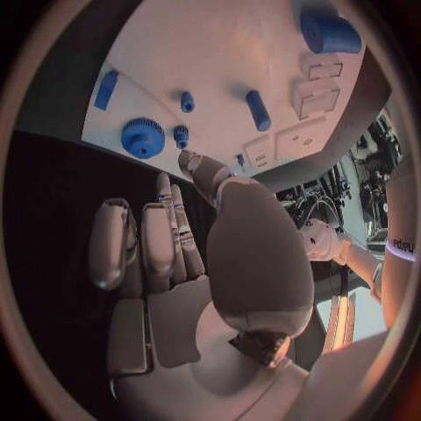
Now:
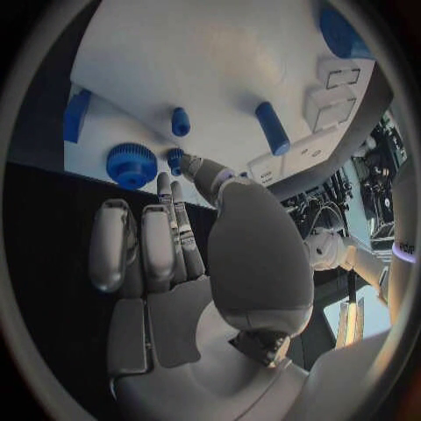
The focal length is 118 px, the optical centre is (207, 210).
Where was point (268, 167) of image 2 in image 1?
[262, 151]
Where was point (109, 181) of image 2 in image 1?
[120, 153]
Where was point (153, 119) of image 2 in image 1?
[166, 99]
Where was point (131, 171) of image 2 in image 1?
[143, 141]
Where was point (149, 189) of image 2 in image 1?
[156, 163]
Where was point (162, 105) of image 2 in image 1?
[174, 88]
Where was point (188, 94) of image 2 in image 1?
[193, 81]
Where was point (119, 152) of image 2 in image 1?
[135, 124]
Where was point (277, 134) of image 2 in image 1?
[260, 113]
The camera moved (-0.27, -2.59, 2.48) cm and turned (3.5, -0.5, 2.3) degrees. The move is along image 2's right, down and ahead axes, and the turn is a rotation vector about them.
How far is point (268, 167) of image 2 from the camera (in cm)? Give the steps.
Same point in image 1: (262, 151)
Lens distortion: too large to triangulate
Depth by eye ~ 19.4 cm
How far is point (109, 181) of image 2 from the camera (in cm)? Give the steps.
Same point in image 1: (120, 153)
Lens distortion: too large to triangulate
Depth by eye ~ 13.1 cm
